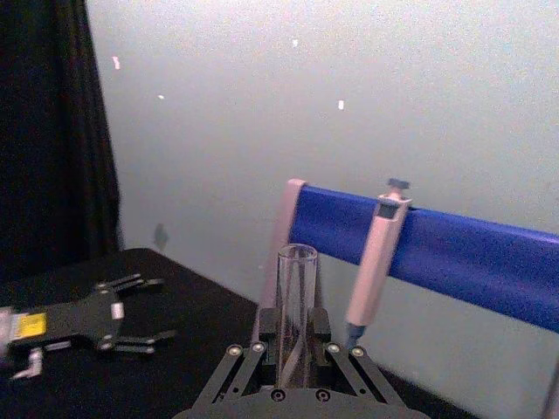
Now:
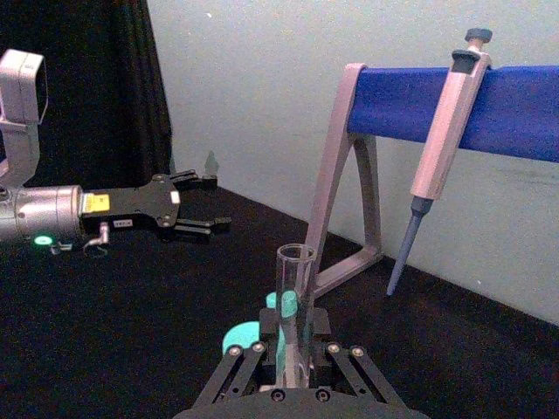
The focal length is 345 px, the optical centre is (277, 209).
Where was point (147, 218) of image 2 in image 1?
[85, 339]
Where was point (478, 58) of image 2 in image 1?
[399, 206]
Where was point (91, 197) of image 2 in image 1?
[24, 319]
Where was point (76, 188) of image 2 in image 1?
[6, 310]
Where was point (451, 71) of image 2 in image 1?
[377, 214]
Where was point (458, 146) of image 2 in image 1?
[387, 274]
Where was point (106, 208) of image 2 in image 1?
[41, 331]
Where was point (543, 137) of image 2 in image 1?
[454, 277]
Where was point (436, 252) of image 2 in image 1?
[376, 343]
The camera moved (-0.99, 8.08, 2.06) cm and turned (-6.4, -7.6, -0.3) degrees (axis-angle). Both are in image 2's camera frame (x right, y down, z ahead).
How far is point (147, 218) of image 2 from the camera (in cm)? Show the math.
Same point in image 1: (85, 339)
Lens distortion: small
With the camera's turn undone = (85, 339) rotated by (6.4, 7.6, 0.3) degrees = (146, 289)
Parallax in y = 289 - 218 = 71 px
Pixels from centre = 289 - 209 = 80 px
Depth = (focal length * move down - pixels from centre * move ahead) / parallax = (345 * 8.08 - 80 * 2.06) / 71 = (2787.6 - 164.8) / 71 = 2622.8 / 71 = 36.9 cm
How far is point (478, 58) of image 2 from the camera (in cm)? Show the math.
Same point in image 1: (399, 206)
Lens distortion: small
With the camera's turn undone = (399, 206) rotated by (6.4, 7.6, 0.3) degrees = (455, 167)
Parallax in y = 167 - 58 = 109 px
Pixels from centre = 167 - 209 = -42 px
Depth = (focal length * move down - pixels from centre * move ahead) / parallax = (345 * 8.08 - (-42) * 2.06) / 109 = (2787.6 - (-86.52)) / 109 = 2874.12 / 109 = 26.4 cm
